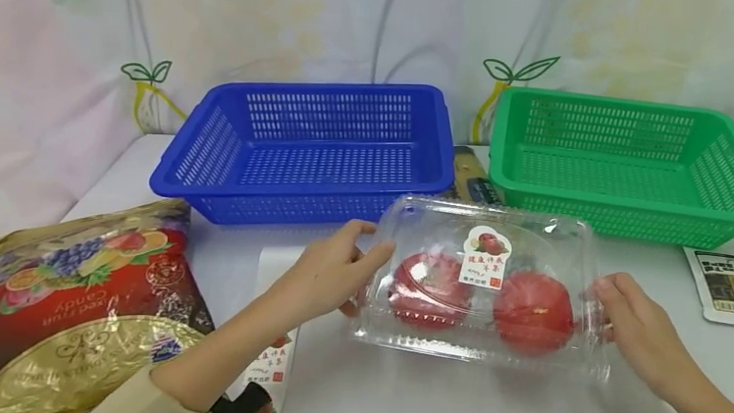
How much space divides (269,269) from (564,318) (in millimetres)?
301

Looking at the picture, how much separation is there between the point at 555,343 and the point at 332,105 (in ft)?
1.590

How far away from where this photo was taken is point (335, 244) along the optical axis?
1.373 ft

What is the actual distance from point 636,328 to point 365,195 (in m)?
0.390

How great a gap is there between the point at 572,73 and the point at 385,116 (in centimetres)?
29.2

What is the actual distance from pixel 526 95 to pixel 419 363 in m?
0.443

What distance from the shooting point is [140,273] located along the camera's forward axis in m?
0.518

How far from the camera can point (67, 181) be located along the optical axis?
666mm

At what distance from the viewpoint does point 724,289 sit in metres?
0.472

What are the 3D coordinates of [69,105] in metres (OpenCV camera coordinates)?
(-0.382, -0.150, 0.667)

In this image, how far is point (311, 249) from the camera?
41.6 centimetres

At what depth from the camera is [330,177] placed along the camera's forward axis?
0.679 m

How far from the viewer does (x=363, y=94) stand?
685mm

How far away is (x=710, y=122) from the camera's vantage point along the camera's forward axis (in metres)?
0.577

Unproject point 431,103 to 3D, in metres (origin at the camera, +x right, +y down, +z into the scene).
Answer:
(0.094, -0.169, 0.663)

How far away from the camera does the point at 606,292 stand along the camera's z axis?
362mm

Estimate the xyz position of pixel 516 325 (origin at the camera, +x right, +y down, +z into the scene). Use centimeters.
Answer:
(12.7, 11.3, 39.0)
